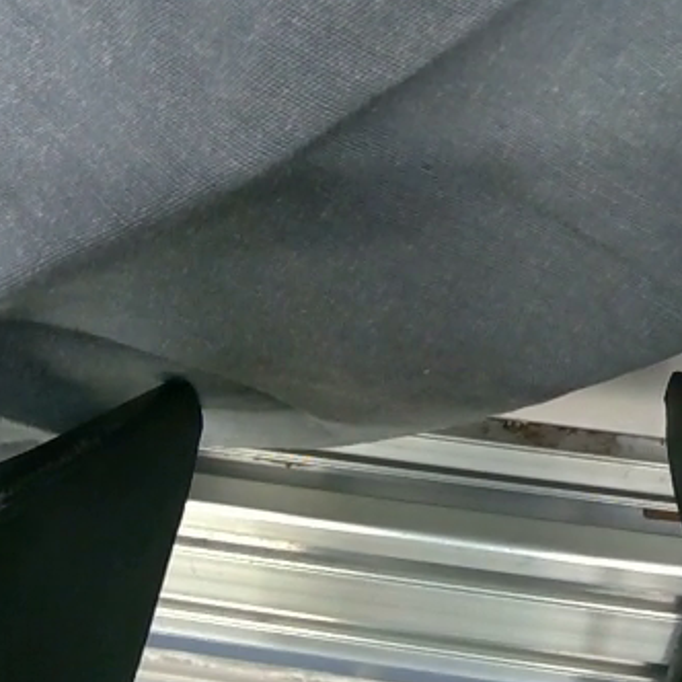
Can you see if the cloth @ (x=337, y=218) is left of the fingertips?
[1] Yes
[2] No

[1] Yes

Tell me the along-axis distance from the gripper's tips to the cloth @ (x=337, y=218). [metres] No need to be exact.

0.01 metres

